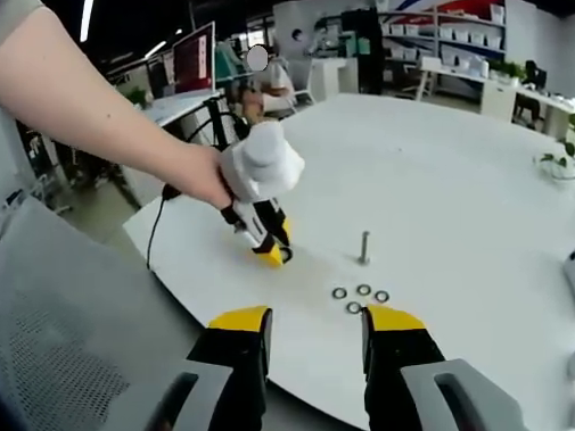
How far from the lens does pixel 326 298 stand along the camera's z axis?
295mm

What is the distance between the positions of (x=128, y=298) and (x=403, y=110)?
41.95 inches

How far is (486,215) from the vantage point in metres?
0.335

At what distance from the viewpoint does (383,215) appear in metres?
0.393

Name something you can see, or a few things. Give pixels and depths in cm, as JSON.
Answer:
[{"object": "stud", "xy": [363, 248], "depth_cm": 30.7}]

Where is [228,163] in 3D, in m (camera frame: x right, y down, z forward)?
(-0.060, -0.052, 0.235)

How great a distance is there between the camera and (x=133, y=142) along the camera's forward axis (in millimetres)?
197

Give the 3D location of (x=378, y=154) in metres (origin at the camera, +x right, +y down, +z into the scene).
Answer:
(0.230, -0.155, 0.566)

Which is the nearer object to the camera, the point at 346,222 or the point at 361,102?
the point at 346,222

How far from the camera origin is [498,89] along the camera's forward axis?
1.625 metres

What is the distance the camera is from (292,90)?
99.68 inches

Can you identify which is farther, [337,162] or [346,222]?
[337,162]

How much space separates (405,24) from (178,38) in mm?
5070

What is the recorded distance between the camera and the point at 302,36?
4.383m

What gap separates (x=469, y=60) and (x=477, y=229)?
11.209 ft

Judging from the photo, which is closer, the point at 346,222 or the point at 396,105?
the point at 346,222

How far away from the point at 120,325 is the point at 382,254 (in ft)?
1.424

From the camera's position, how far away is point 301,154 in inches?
24.59
